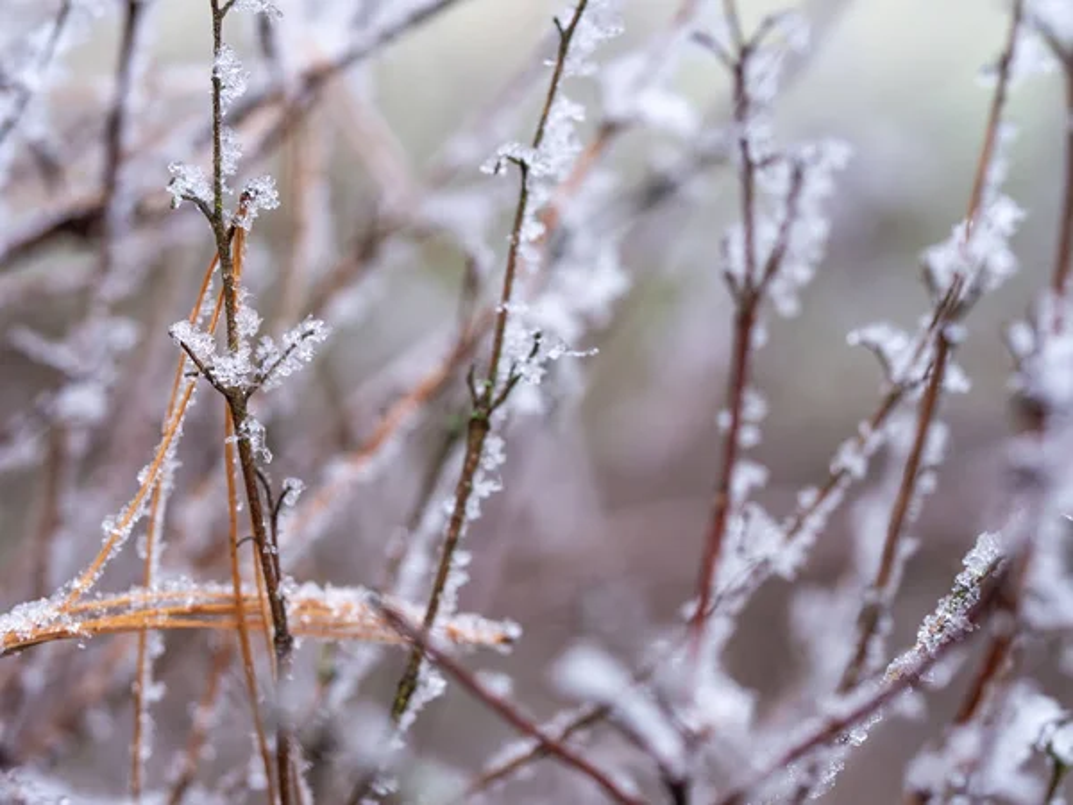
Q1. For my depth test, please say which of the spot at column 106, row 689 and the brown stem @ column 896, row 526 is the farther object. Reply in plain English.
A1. Depth comparison of the spot at column 106, row 689 and the brown stem @ column 896, row 526: the farther is the spot at column 106, row 689.

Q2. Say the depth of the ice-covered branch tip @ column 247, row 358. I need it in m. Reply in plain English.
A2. The picture puts the ice-covered branch tip @ column 247, row 358 at a depth of 0.157 metres.

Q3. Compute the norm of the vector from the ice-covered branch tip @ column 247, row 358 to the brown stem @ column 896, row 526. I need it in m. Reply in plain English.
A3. Taking depth into account, the ice-covered branch tip @ column 247, row 358 and the brown stem @ column 896, row 526 are 0.081 metres apart.

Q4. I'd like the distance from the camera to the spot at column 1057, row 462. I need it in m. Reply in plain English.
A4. Along the camera's viewing axis, the spot at column 1057, row 462 is 0.132 metres out.

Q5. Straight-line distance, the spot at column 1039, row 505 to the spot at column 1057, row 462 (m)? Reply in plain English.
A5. A string stretched from the spot at column 1039, row 505 to the spot at column 1057, row 462 would measure 0.004 metres.

